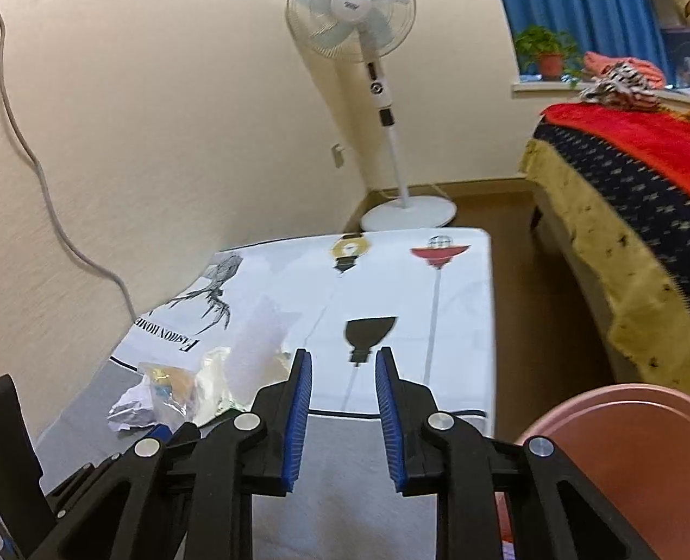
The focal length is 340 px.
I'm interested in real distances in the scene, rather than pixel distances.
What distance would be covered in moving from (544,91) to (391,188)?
0.85 metres

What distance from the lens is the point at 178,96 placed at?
49.9 centimetres

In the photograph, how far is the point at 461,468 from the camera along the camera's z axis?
0.06 m

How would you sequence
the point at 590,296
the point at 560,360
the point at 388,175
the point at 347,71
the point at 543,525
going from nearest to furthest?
the point at 543,525
the point at 590,296
the point at 560,360
the point at 347,71
the point at 388,175

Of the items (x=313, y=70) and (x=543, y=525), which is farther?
(x=313, y=70)

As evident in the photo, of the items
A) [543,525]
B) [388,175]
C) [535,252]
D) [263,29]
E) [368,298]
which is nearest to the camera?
[543,525]

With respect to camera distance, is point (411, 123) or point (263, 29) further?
point (411, 123)

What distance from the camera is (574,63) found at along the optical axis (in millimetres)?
1133

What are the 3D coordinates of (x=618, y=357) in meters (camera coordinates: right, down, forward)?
(0.402, 0.114, 0.358)

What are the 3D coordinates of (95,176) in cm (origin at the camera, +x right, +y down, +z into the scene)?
(-35.5, -14.8, 36.0)

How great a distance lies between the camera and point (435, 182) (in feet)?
4.65

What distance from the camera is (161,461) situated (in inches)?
2.42

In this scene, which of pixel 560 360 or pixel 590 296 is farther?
pixel 560 360

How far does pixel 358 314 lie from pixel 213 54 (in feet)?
2.14

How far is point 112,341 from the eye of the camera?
15.41 inches

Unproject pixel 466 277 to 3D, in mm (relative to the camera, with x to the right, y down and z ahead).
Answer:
(139, -3, 364)

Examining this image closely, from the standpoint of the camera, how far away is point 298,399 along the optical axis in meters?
0.09

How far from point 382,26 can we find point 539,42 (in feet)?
2.69

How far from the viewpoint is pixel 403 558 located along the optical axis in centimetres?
14.6

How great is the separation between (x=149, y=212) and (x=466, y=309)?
48.0cm

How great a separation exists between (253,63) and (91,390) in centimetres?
81.8

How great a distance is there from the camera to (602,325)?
0.43 meters

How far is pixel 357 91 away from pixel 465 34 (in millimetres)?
539
